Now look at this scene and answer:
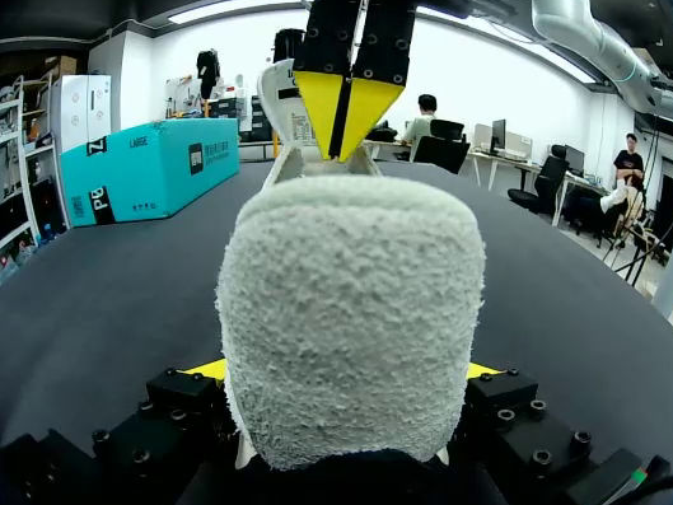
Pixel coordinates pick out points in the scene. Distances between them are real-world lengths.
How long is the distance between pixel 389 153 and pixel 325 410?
290.8 cm

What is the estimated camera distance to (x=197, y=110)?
2.62 metres

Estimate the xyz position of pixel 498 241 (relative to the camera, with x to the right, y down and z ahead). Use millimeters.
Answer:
(222, -16, 322)

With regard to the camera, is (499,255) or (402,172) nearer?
(499,255)

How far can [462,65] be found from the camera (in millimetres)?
2517

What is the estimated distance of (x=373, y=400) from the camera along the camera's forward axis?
0.05m

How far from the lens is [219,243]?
0.29 meters

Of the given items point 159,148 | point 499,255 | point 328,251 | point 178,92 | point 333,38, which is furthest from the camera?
point 178,92

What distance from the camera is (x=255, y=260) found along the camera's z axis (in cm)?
4.5

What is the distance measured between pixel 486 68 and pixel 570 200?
227.8 centimetres

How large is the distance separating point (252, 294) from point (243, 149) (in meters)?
3.40

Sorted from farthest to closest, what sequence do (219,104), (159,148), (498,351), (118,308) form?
(219,104) > (159,148) > (118,308) > (498,351)

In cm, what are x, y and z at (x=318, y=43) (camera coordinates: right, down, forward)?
(-0.8, -8.3, 8.4)

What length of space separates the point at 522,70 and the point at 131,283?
4.45 meters

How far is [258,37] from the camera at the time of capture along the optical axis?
2.35m

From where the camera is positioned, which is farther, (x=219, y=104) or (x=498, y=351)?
(x=219, y=104)

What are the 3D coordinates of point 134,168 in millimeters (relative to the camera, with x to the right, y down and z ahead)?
(-322, -134, 322)

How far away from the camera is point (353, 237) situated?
42 millimetres

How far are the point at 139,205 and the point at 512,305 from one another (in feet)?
1.70

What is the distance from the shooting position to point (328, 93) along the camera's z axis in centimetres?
9.1

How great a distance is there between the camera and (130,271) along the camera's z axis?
0.744ft

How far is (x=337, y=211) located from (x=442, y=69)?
3.62 metres

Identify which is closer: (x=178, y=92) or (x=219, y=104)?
(x=219, y=104)
